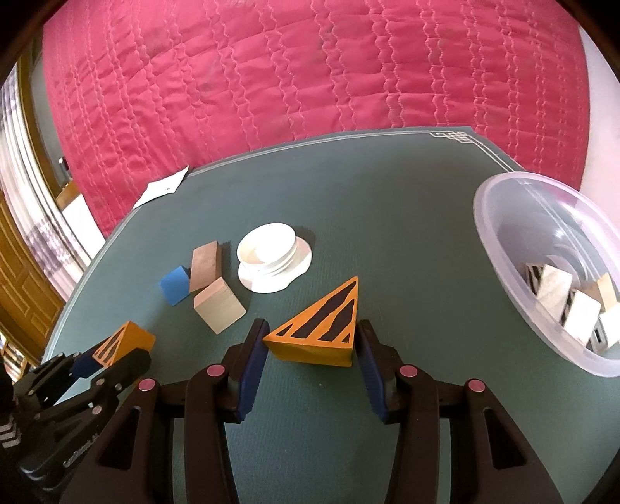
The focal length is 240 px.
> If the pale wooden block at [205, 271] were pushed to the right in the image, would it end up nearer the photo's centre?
Yes
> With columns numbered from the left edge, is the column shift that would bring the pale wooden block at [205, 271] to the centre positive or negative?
Positive
